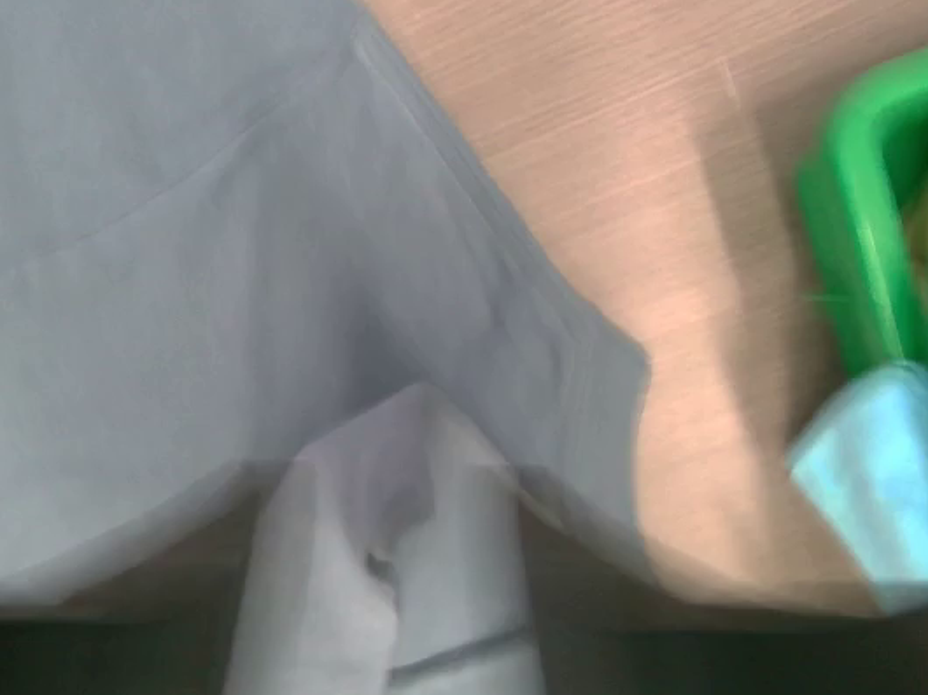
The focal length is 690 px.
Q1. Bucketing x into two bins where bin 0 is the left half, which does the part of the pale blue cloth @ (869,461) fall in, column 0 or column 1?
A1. Column 1.

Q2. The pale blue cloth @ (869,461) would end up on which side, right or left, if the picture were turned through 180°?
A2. Left.

